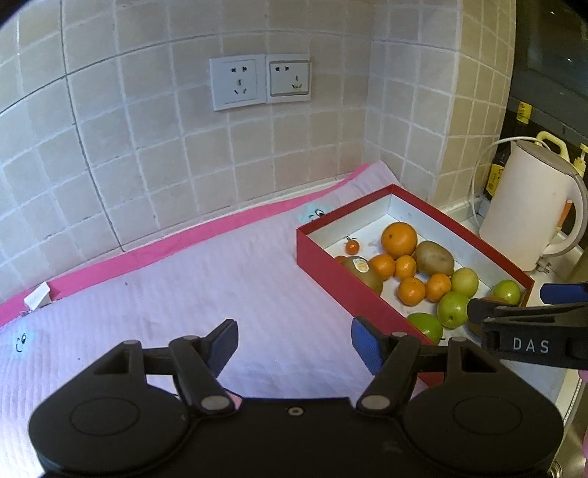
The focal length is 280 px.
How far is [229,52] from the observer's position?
31.2cm

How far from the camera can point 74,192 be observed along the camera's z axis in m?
0.304

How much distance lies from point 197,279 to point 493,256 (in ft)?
1.509

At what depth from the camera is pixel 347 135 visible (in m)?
0.522

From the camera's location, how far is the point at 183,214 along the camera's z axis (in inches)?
17.28

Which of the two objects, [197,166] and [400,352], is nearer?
[400,352]

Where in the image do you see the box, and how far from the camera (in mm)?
(342, 283), 337 mm

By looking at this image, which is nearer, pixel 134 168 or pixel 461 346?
pixel 461 346

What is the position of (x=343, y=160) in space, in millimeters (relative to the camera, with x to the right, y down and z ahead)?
(103, -212, 558)

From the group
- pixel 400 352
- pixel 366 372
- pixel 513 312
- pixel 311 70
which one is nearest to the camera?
pixel 400 352

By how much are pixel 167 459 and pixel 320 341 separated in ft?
0.955

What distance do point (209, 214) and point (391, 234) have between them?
1.027ft

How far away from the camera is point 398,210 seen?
1.577 feet

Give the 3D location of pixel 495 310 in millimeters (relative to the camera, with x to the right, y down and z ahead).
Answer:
(134, 35, 144)

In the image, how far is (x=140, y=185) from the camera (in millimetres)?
367

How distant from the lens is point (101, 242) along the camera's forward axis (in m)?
0.374

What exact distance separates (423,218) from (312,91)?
0.303 meters

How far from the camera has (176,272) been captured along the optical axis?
39.1 cm
